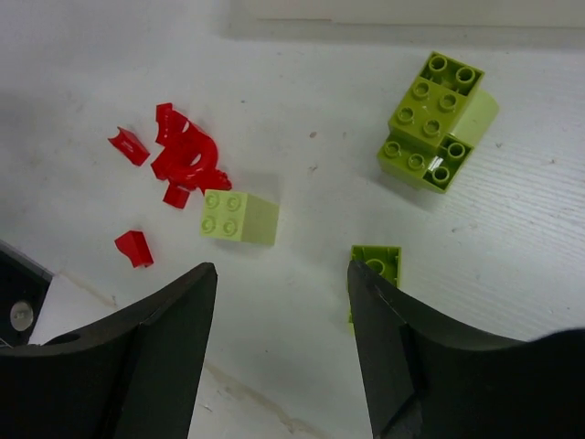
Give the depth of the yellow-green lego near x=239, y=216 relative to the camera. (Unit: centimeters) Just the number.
23.0
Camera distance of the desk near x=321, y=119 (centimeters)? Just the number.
27.9
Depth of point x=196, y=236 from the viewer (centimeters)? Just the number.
30.3
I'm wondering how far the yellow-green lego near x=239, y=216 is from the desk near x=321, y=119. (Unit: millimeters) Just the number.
106
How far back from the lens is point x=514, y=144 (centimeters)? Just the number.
23.5
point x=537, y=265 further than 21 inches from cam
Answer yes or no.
No.
